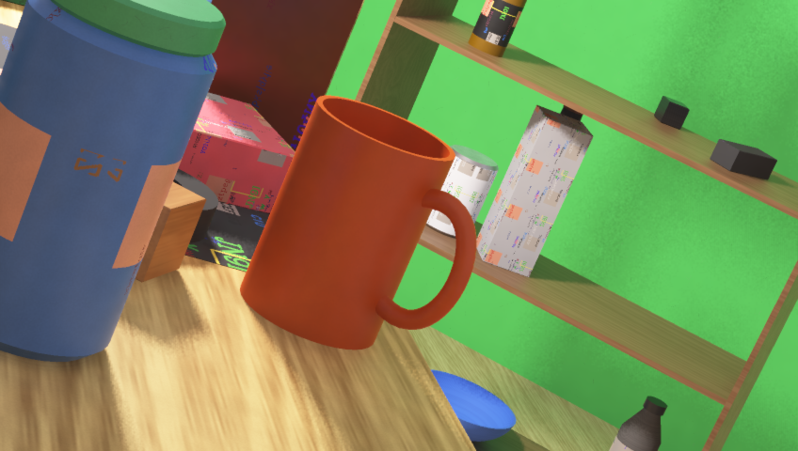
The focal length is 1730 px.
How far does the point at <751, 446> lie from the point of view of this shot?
The range from the camera to the point at <751, 446> is 3.39 meters.

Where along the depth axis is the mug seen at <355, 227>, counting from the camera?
The mug seen at <355, 227> appears at a camera distance of 0.82 meters.

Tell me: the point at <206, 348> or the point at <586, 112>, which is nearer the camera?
Looking at the point at <206, 348> and the point at <586, 112>, what sits nearer the lens is the point at <206, 348>.

